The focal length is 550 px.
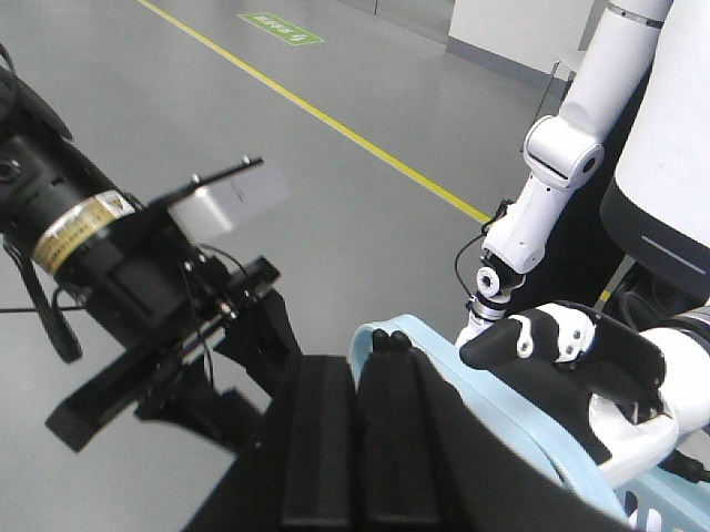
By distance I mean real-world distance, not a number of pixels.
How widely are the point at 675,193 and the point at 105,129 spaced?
2396 millimetres

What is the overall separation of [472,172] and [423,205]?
16.30 inches

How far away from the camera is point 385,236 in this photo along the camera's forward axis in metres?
2.009

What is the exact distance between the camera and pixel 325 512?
0.073 metres

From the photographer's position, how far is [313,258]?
186.0 centimetres

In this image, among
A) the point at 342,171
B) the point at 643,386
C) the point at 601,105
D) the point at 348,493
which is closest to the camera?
the point at 348,493

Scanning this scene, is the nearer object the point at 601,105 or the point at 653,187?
the point at 653,187

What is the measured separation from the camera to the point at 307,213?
2.080 m

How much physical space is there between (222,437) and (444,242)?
1780 mm

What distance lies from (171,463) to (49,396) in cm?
36.6

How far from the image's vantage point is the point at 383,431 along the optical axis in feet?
0.295

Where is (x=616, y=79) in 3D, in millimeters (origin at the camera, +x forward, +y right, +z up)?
(720, 338, 218)

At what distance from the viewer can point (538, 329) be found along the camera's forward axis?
33.3 centimetres

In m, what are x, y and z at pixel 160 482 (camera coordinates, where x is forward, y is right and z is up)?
(1.181, -0.418, -0.506)

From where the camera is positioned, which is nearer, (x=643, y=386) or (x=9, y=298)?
(x=643, y=386)

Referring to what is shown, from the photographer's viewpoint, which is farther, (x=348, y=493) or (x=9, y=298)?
(x=9, y=298)

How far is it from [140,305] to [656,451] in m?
0.330

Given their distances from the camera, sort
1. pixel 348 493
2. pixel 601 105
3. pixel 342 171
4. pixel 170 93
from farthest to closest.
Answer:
pixel 170 93 > pixel 342 171 > pixel 601 105 > pixel 348 493

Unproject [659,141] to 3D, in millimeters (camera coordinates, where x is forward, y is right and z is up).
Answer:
(597, 326, 113)

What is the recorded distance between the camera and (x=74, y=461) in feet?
3.936

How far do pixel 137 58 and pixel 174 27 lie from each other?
2.245ft

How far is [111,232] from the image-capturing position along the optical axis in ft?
0.945

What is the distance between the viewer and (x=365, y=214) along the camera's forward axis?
6.945 feet
